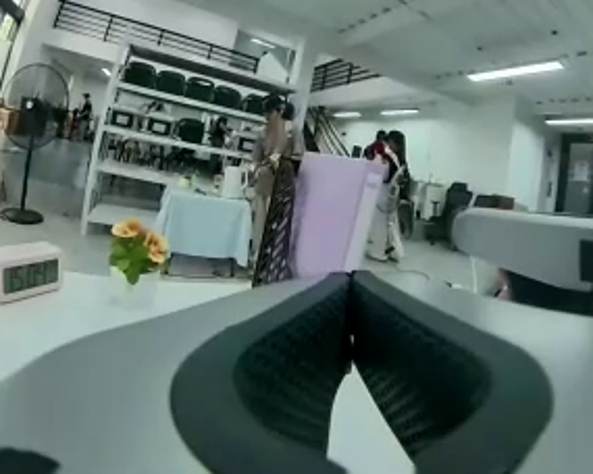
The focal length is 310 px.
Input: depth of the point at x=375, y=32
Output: Around 2.97m.
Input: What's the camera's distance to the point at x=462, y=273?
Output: Around 3.63m.
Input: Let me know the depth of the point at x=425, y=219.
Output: Around 5.40m.
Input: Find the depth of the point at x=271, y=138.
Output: Around 2.66m.
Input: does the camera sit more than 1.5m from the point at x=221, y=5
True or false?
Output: True.
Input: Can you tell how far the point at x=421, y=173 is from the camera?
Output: Around 5.49m.
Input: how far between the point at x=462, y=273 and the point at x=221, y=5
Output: Around 4.36m.
